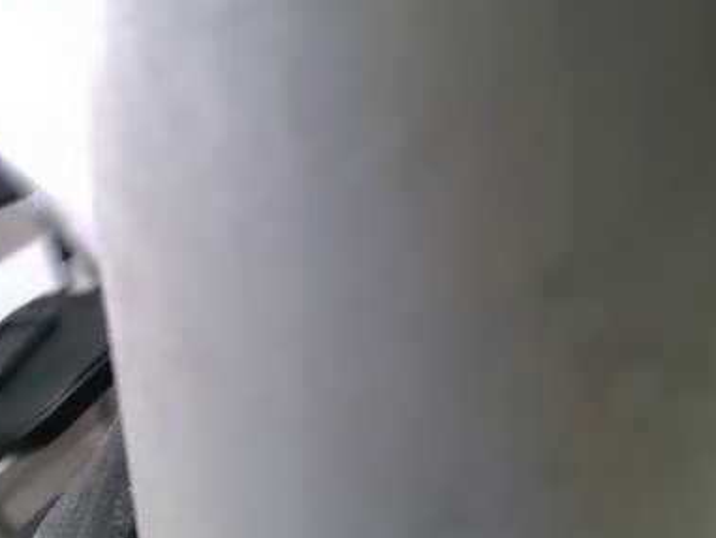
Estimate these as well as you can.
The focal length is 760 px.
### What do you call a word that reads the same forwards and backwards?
A word that reads the same both ways is called a palindrome.

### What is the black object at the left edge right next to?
The large greyish surface

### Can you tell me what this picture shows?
A blurry, greyish surface very close to the camera fills most of the view, with a dark object and a bright area visible at the left edge.

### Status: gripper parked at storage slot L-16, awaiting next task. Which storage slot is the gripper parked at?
The gripper is parked at storage slot L-16.

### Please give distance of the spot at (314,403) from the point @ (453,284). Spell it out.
twelve millimetres

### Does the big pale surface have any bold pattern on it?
No, it looks smooth and blurry, with only soft changes in shade.

